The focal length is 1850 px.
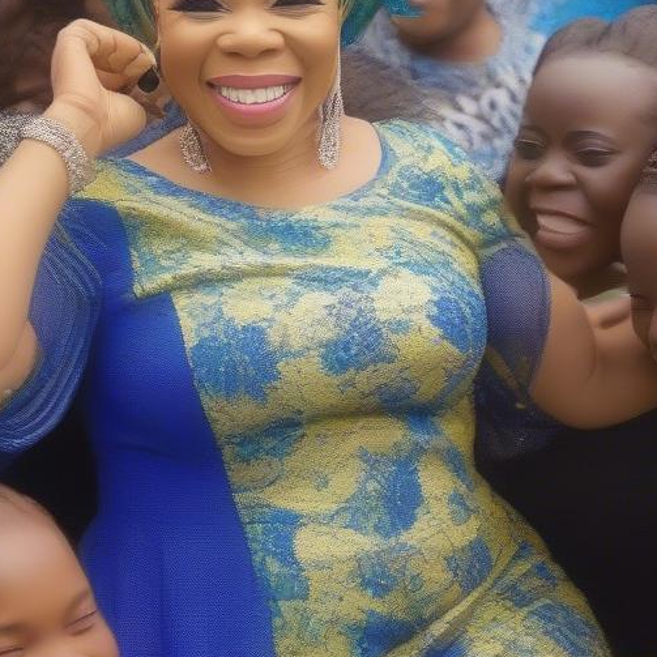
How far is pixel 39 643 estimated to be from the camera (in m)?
1.89

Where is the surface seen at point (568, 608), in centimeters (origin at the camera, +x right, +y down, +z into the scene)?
(32, 37, 243)

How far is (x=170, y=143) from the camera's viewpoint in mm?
2402

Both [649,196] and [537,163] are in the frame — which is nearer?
[649,196]

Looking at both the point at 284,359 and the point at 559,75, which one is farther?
the point at 559,75

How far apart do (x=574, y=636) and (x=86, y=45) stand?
0.99 meters

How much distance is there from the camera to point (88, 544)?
2.32 meters

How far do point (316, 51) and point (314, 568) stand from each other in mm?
635

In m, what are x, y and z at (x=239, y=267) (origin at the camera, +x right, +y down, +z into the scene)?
(-0.11, -0.07, 2.24)

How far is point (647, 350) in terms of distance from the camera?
2439 mm

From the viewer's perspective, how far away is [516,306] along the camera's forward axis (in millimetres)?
2367

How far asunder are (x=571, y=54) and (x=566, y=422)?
1.78 ft

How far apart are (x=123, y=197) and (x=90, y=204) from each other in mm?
41

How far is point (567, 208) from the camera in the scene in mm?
2569

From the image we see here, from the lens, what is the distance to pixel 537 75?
8.66ft

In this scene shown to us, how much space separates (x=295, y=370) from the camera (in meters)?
2.19

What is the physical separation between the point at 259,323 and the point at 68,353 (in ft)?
0.75

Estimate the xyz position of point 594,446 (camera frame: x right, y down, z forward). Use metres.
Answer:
(0.37, 0.16, 2.57)

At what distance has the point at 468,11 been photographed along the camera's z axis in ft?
11.4

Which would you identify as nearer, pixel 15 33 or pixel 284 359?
pixel 284 359

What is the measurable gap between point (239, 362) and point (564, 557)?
67 cm
